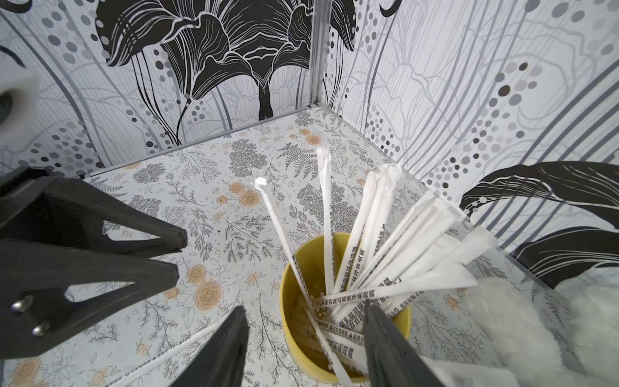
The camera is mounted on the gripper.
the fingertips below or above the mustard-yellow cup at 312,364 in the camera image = above
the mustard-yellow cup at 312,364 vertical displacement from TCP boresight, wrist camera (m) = down by 0.09
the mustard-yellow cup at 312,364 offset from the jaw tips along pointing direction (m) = 0.03
